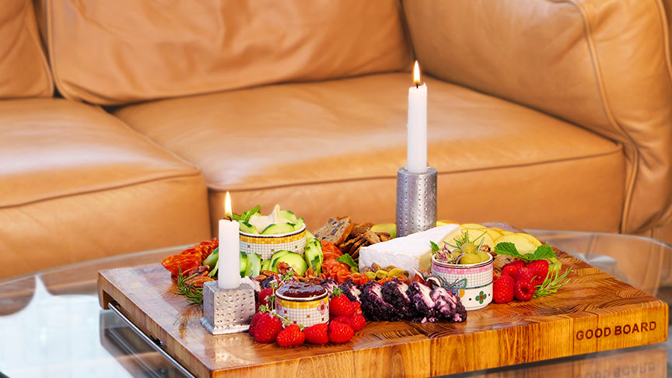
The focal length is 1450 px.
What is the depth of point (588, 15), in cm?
210.6
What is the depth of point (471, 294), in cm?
144.8
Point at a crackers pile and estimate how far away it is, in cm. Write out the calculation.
Position in the image: (349, 235)
Opposite edges: (313, 232), (390, 238)
Apparent span = sqrt((390 - 313)^2 + (238 - 232)^2) = 77 px
Real span: about 8.7 cm
Depth = focal length * real span / apparent span = 1450 * 8.7 / 77 = 163.8 cm
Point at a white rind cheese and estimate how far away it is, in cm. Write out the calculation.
Position in the image: (407, 249)
Opposite edges: (359, 264), (459, 233)
Apparent span = sqrt((459 - 359)^2 + (264 - 233)^2) = 105 px
Real span: about 11.0 cm
Depth = focal length * real span / apparent span = 1450 * 11.0 / 105 = 151.9 cm
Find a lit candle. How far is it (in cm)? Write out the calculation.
Position in the image: (417, 124)
Opposite edges: (417, 61), (417, 172)
Apparent span = 172 - 61 = 111 px
Real span: about 11.8 cm
Depth = focal length * real span / apparent span = 1450 * 11.8 / 111 = 154.1 cm
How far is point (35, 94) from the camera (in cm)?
238.7
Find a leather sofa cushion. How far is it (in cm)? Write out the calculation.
Position in the image: (371, 147)
Opposite edges: (118, 116), (624, 174)
Apparent span = sqrt((624 - 118)^2 + (174 - 116)^2) = 509 px
Real span: about 75.3 cm
Depth = focal length * real span / apparent span = 1450 * 75.3 / 509 = 214.5 cm
